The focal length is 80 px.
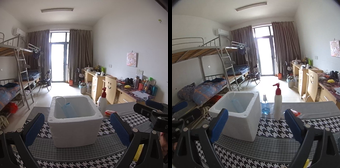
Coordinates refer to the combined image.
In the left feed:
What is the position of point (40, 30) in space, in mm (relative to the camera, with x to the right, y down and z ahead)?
(-2015, -2680, 2831)

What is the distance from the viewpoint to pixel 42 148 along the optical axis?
8.43 inches

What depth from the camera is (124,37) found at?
150.9 cm

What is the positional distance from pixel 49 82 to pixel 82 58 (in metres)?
1.881

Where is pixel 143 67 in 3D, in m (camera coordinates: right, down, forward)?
(1.101, -0.324, 1.144)

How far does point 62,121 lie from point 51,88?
307.7 centimetres

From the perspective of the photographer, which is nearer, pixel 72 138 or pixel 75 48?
pixel 72 138

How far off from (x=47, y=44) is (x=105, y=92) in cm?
378.2

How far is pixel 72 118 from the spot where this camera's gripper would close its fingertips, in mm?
109

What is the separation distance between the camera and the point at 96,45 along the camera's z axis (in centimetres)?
326.7

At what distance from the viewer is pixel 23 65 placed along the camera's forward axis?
1.523 m

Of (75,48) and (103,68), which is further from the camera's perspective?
(75,48)

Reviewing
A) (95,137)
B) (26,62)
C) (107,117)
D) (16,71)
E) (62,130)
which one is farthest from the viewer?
(26,62)

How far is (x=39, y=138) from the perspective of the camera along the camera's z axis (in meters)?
0.259

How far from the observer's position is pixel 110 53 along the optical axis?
2240mm

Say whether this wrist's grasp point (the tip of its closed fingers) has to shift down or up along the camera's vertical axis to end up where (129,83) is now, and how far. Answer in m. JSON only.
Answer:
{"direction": "up", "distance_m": 0.063}

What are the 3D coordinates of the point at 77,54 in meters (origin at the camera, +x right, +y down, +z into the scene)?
(-0.295, -1.375, 3.607)

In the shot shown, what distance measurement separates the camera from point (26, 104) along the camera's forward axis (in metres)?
1.660

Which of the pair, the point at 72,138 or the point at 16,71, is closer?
the point at 72,138

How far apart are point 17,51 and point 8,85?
0.815 metres

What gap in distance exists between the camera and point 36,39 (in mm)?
2905

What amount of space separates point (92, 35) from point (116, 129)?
4.273 meters

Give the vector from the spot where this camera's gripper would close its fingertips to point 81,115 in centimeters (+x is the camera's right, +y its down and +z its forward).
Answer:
(0.0, 10.7, 24.3)

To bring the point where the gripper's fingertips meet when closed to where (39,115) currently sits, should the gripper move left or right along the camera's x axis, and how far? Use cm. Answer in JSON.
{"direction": "left", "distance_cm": 4.5}

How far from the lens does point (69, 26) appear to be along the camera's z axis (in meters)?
3.125

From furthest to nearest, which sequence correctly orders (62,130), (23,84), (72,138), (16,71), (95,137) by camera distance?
1. (16,71)
2. (23,84)
3. (95,137)
4. (72,138)
5. (62,130)

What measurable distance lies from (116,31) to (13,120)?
10.894ft
